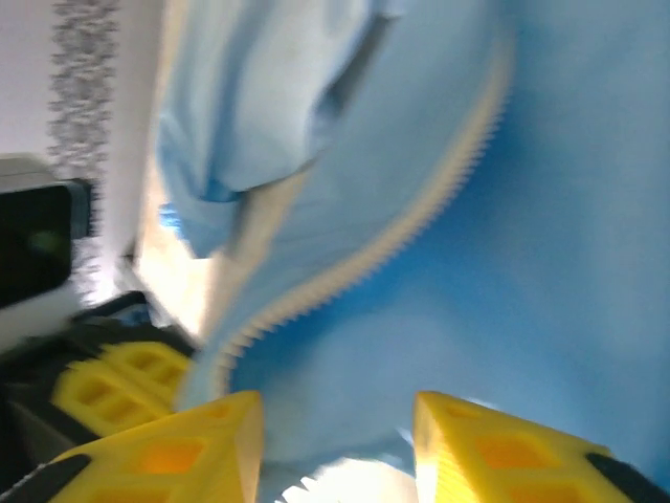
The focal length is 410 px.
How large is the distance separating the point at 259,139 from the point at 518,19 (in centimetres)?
19.9

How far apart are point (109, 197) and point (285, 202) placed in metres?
0.42

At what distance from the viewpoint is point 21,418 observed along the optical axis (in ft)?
0.40

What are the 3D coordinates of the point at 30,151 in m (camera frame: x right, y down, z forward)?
(-0.412, -0.142, 0.552)

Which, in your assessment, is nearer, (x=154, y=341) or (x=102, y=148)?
(x=154, y=341)

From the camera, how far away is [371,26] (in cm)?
23.6

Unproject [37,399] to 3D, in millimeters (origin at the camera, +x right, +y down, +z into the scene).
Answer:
(-90, 43, 123)

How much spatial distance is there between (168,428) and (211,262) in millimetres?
383

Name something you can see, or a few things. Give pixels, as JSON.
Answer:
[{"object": "zipper tape", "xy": [419, 225]}]

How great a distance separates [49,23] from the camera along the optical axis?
0.52 m

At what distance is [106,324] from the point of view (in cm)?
16.1

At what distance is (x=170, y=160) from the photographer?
0.35 m

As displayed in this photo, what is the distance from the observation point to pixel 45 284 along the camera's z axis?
0.15 metres

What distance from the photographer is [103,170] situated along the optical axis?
0.62 m

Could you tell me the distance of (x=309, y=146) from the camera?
0.963 ft

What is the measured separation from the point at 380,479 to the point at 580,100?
0.25 m

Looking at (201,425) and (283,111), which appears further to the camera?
(283,111)

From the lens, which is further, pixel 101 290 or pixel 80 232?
pixel 101 290
